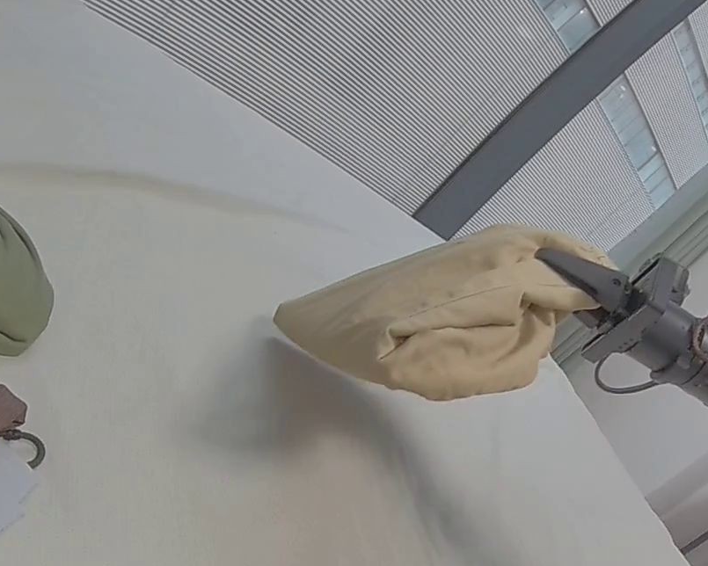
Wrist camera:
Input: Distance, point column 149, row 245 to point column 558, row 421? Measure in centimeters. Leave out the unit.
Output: 86.5
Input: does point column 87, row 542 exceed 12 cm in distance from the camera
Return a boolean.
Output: True
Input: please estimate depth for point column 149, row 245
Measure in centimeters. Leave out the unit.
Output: 44.1
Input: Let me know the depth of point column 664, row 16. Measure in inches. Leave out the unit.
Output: 48.1
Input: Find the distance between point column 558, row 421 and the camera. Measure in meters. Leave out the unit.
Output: 0.909
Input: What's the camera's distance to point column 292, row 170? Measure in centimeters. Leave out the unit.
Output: 94.3
